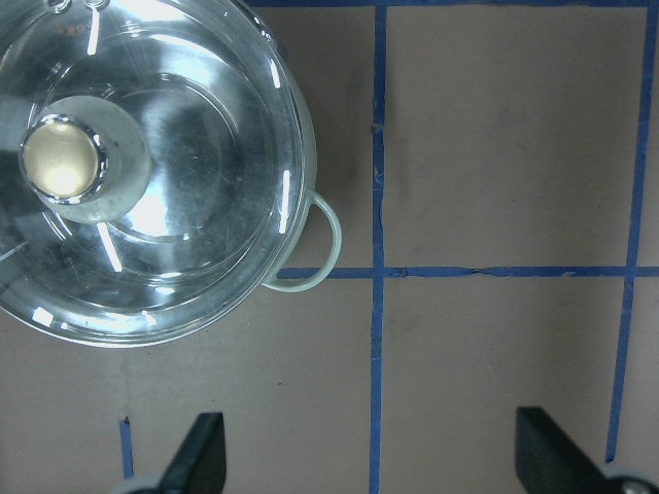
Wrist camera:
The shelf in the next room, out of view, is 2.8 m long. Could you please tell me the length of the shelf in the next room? The shelf in the next room is 2.8 m long.
How far off is the surface at (579, 467) from whoever took this picture? 111 mm.
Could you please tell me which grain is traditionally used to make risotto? Short-grain rice, such as Arborio.
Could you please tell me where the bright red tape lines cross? The tape is blue, not red; its lines cross right of the pot's handle and near the right edge.
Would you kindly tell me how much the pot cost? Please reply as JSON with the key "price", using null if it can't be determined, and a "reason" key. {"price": null, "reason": "The photo does not show what the pot cost."}
What is the depth value of the surface at (280, 278)? 442 mm.
Which of these is closer to the viewer: the surface at (80, 107) or the surface at (300, 79)? The surface at (80, 107).
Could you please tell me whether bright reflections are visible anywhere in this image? Yes, bright reflections are visible on the shiny glass surface at the upper left.
